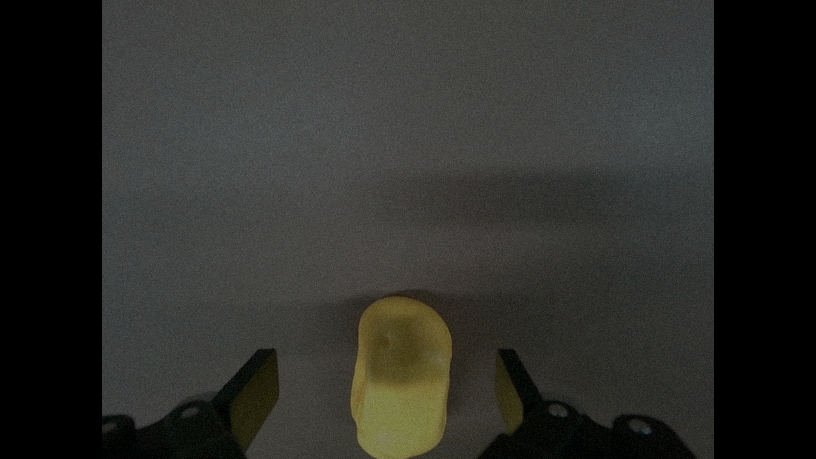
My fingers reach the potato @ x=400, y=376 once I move 0.2 inches to the right, 0.4 inches down and 0.7 inches forward.
